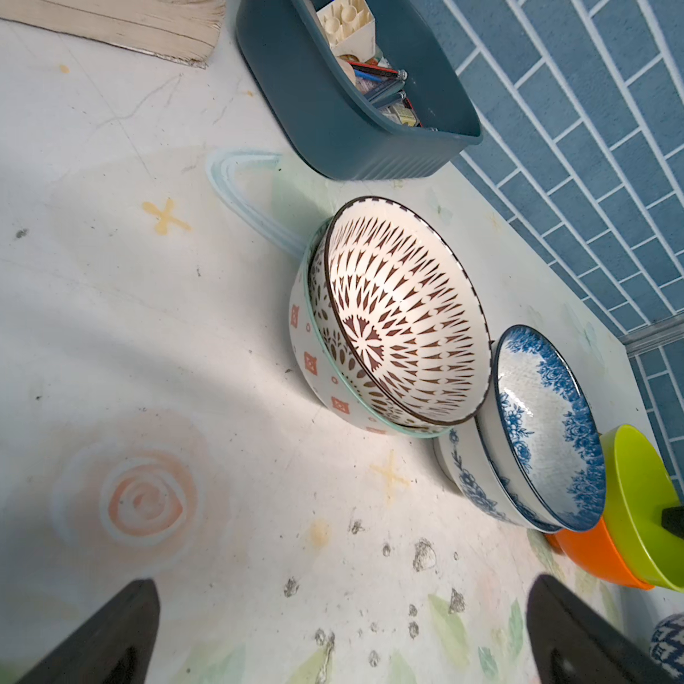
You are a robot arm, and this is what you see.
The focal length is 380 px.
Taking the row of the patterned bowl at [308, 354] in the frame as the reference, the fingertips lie below it.
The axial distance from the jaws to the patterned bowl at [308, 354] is 9.5 centimeters.
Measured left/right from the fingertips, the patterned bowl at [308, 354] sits 1.5 centimeters to the left.
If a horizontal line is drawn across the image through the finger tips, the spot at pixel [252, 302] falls above it.
